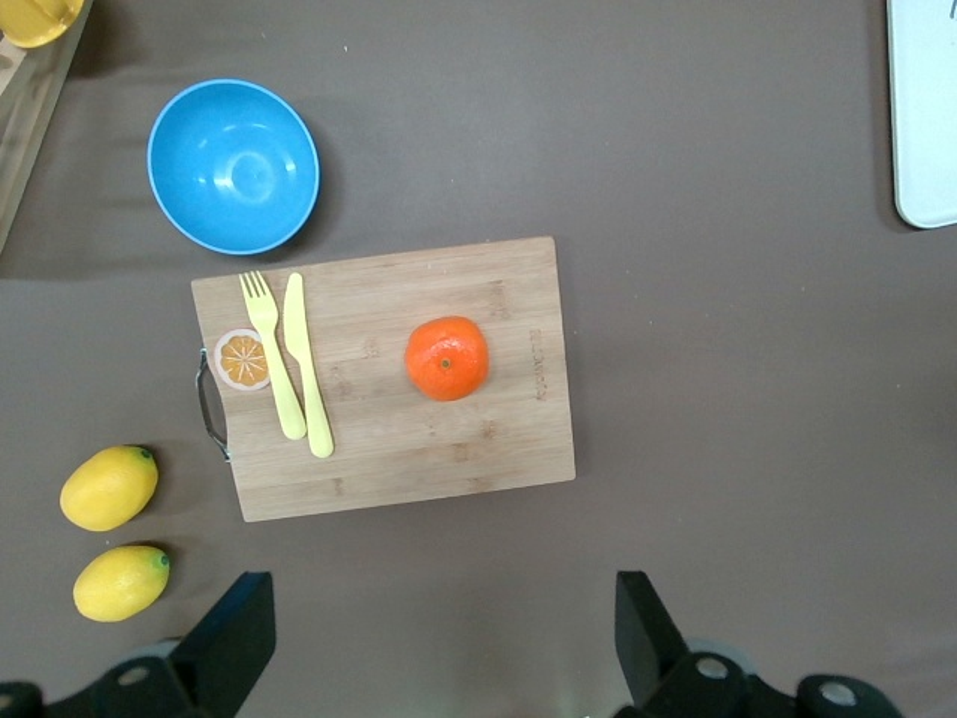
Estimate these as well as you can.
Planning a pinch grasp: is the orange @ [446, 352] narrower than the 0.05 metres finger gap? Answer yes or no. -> No
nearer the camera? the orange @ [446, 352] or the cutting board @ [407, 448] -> orange
